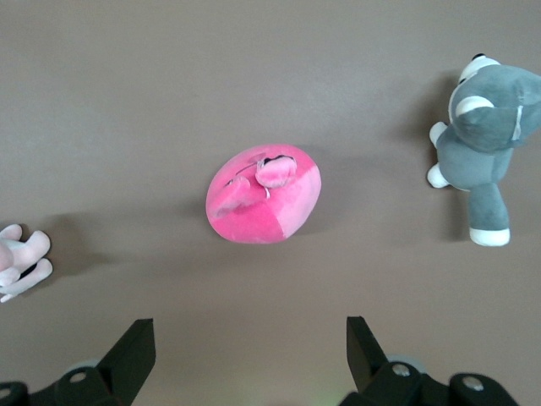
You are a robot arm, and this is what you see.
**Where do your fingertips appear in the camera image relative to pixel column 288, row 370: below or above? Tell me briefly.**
In the camera image, the fingertips are above pixel column 288, row 370.

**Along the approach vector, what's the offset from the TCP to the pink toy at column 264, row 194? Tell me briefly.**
Still 27.8 cm.

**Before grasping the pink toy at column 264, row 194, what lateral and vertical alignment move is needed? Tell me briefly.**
The offset is 0.2 cm right and 4.1 cm up.

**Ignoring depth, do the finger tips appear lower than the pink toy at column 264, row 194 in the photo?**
Yes.

